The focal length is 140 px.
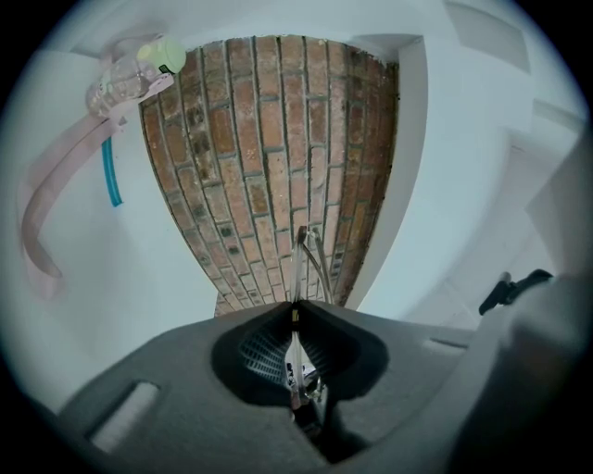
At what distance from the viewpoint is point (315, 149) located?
13.23 inches

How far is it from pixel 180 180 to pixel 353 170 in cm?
49.2

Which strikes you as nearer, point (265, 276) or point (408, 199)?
point (408, 199)

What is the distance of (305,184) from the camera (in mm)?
387

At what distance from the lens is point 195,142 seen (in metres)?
0.251

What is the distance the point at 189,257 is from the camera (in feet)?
1.311

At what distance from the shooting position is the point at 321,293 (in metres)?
0.787

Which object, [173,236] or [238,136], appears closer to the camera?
[238,136]

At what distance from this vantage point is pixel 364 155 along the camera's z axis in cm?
37.2

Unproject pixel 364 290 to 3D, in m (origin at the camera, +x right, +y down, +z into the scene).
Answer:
(0.336, 0.279, 0.632)

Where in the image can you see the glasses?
(299, 263)

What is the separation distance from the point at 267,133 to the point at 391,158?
0.405m

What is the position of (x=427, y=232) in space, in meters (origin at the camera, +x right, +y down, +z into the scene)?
(0.486, -0.006, 0.411)

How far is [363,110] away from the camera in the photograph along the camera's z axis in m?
0.294

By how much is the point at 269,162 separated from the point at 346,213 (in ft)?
1.026

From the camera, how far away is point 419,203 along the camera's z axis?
32.2 centimetres

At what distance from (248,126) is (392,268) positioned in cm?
67.0

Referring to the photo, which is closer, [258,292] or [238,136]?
[238,136]
